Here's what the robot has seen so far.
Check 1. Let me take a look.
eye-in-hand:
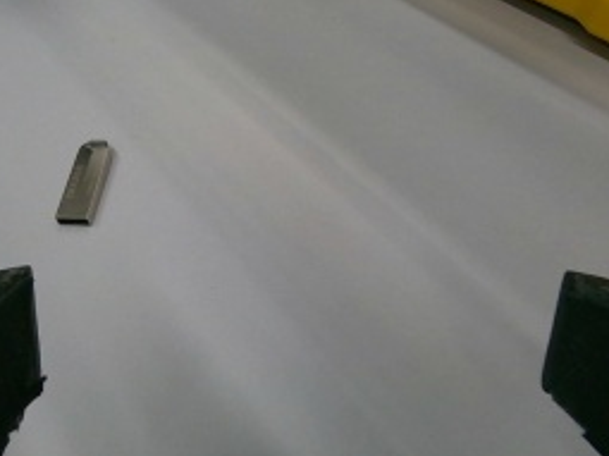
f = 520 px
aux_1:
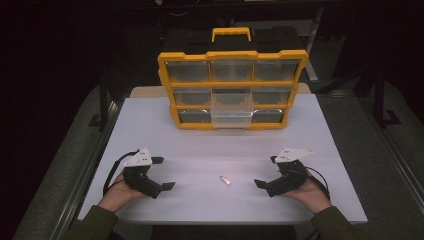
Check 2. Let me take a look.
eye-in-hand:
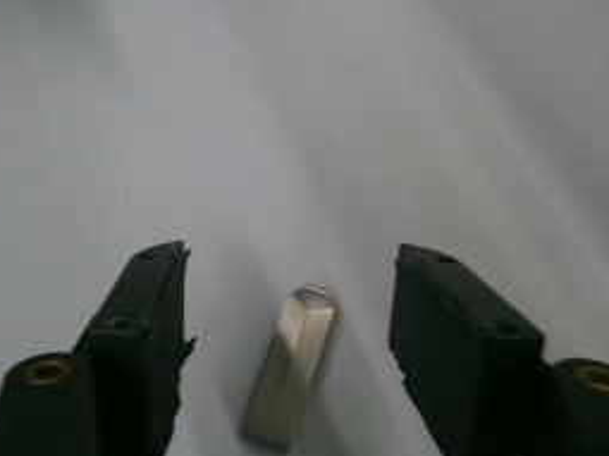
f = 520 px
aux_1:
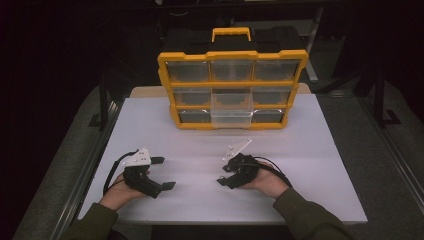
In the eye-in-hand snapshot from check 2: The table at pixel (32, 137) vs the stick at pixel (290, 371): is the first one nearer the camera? nope
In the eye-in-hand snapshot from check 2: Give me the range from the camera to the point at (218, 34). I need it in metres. In camera coordinates, the point at (218, 34) has a depth of 0.167 m.
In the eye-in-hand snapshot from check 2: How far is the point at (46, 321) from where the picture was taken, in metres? The range from the camera to the point at (46, 321) is 0.126 m.
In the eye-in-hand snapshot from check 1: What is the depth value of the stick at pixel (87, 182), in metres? The depth of the stick at pixel (87, 182) is 0.181 m.
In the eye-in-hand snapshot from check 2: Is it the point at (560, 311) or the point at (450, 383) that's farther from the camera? Of the two, the point at (560, 311) and the point at (450, 383), the farther is the point at (560, 311).
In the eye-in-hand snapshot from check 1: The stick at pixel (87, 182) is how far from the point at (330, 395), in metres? The segment joining the point at (330, 395) and the stick at pixel (87, 182) has a length of 0.113 m.
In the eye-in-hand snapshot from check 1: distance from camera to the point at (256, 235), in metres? The point at (256, 235) appears at a camera distance of 0.173 m.
